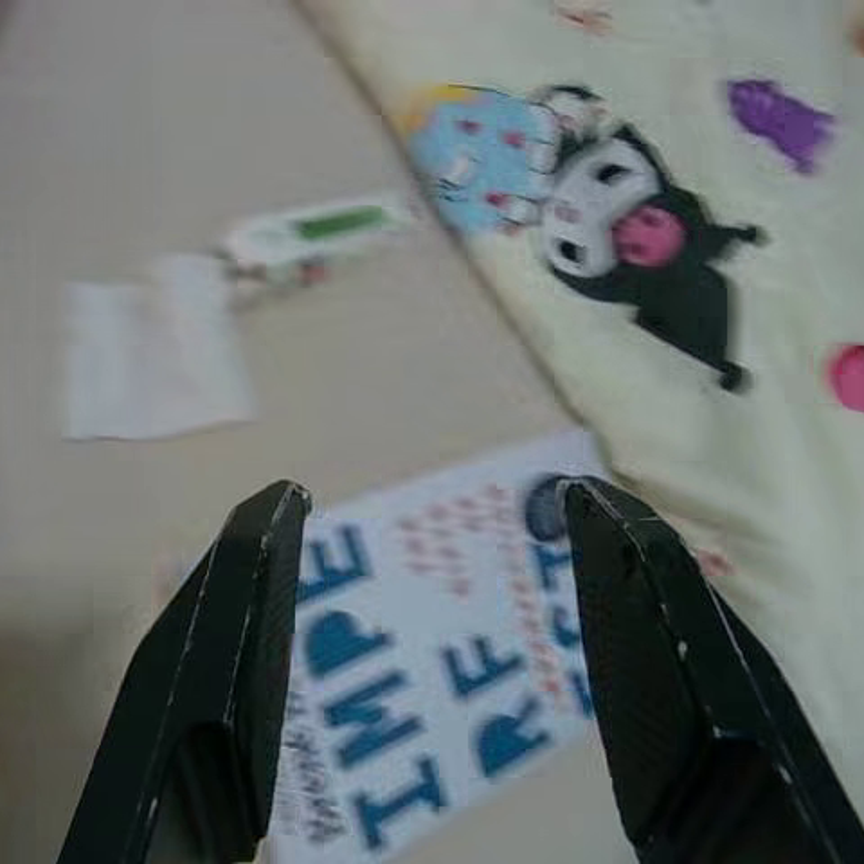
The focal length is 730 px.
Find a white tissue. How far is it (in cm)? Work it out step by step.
Pixel: (155, 369)
Edges: (68, 367), (235, 333)
Span in the image = √((235 − 68)² + (367 − 333)²) = 170 px
Real span ≈ 8.7 cm
Depth = focal length × real span ÷ span in the image = 730 × 8.7 ÷ 170 = 37.4 cm
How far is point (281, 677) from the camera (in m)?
0.091
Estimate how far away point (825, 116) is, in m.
0.658
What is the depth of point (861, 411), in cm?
48.6
